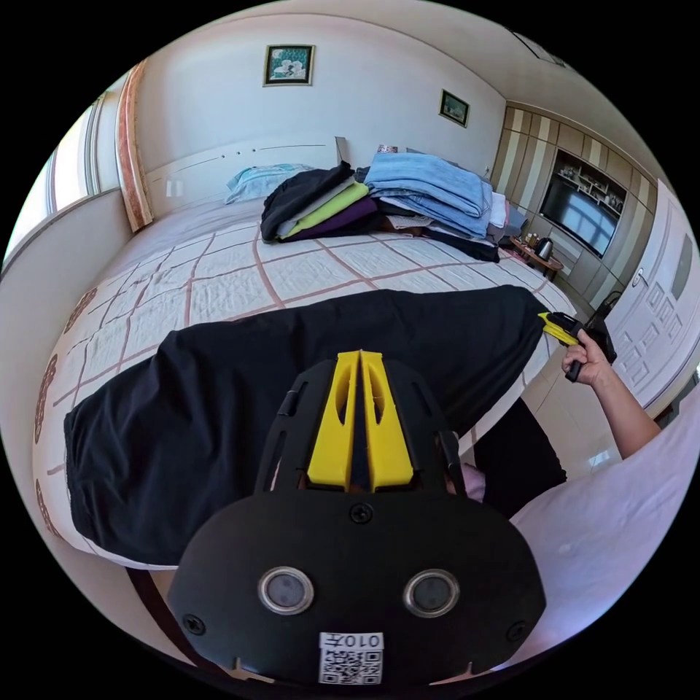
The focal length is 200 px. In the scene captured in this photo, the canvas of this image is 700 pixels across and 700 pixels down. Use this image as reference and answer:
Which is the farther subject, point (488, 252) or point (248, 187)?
point (248, 187)

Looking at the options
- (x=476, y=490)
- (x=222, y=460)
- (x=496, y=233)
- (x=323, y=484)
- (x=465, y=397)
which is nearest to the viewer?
(x=323, y=484)

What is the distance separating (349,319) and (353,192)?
1.998ft

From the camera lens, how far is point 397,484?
6.0cm

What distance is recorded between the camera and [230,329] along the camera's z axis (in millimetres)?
294

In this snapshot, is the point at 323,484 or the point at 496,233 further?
the point at 496,233

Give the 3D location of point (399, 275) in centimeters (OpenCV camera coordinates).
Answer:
(13.9, -23.8, 56.1)

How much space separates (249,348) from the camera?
29.4 centimetres

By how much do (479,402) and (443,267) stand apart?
511mm

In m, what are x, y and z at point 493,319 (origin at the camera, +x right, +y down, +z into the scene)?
(0.350, -0.093, 0.429)

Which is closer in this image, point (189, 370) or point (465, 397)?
point (189, 370)

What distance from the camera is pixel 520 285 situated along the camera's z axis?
636 mm

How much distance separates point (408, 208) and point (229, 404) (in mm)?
895

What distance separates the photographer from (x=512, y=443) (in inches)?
17.58

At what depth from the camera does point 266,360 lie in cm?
29.2

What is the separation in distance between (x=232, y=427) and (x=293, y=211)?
2.321ft

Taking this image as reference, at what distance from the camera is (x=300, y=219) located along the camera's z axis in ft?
2.114

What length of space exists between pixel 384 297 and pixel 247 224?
0.927 meters

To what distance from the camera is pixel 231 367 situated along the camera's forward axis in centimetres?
28.2

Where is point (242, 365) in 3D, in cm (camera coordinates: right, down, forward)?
(-16.7, 1.3, 28.7)

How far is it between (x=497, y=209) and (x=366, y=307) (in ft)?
2.838

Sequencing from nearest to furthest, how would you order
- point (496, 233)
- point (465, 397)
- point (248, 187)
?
point (465, 397) < point (496, 233) < point (248, 187)

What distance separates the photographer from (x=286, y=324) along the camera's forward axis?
325 mm
